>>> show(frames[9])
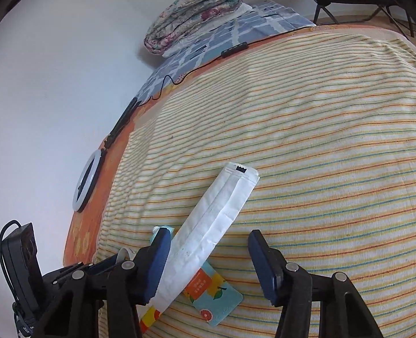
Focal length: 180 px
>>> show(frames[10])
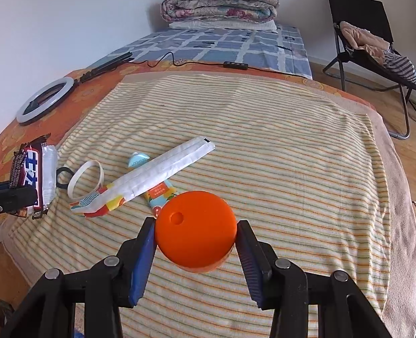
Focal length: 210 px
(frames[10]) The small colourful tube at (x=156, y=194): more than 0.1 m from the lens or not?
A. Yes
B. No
A
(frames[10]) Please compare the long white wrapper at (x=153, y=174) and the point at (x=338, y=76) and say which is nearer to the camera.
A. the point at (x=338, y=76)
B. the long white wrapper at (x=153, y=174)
B
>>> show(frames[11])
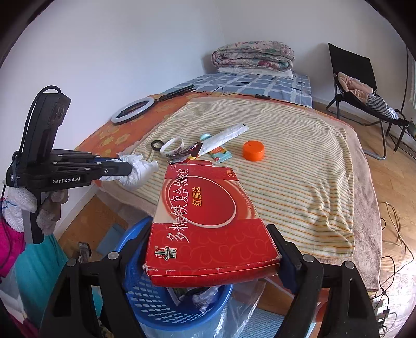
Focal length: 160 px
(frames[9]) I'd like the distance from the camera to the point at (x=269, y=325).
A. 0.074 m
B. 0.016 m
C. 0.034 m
A
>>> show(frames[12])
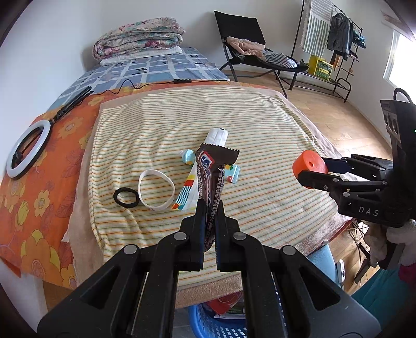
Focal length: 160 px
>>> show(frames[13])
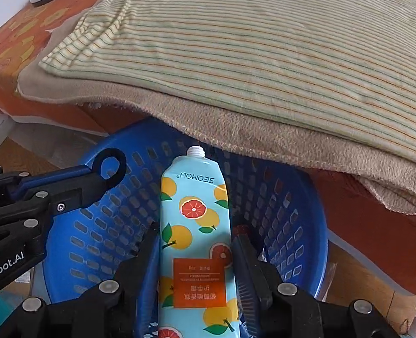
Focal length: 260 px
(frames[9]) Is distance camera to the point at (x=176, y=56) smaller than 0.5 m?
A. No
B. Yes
A
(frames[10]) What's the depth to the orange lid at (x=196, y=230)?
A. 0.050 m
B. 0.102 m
B
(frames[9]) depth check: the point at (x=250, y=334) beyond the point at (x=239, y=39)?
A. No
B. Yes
A
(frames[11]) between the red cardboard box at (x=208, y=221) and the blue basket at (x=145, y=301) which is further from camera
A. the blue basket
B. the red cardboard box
A
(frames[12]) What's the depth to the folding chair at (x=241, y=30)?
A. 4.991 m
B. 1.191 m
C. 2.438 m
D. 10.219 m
B
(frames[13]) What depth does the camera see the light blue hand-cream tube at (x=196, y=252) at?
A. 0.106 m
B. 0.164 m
A
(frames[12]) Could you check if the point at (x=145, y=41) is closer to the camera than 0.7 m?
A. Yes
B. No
B
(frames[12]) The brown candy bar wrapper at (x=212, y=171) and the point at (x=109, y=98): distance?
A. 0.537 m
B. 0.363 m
A
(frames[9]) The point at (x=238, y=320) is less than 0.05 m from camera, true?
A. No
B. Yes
A
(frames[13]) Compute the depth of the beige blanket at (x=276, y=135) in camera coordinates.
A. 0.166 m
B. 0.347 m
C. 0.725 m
A
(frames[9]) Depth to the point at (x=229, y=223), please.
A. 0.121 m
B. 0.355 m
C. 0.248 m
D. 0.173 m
A
